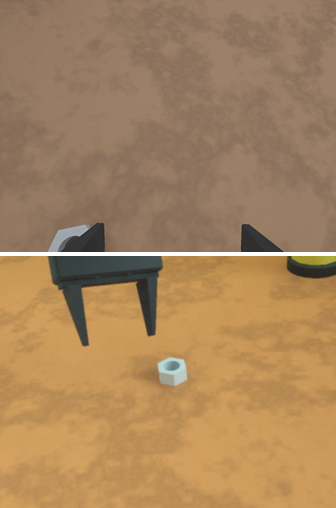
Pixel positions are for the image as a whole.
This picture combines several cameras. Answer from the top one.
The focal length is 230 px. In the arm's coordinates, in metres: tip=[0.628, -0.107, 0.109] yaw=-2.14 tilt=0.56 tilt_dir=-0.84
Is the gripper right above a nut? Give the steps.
Nut: pixel (64, 236)
Where the gripper would land: (156, 232)
Error right in the image ≈ -0.067 m
Error up in the image ≈ -0.003 m
Image right, in the arm's axes = (cos(yaw), sin(yaw)) = (cos(-2.14), sin(-2.14)) = (-0.539, -0.842)
Image up, in the arm's axes = (-sin(yaw), cos(yaw)) = (0.842, -0.539)
Move = error right * image right + error up * image up = -0.067 * (-0.539, -0.842) + (-0.003) * (0.842, -0.539) = (0.034, 0.058) m
Goal = tip + move = (0.628, -0.107) + (0.034, 0.058) = (0.662, -0.049) m
Length of the move = sqrt(0.034^2 + 0.058^2) = 0.067 m
Lined up (within 0.02 m)? 0.067 >= 0.02, so no
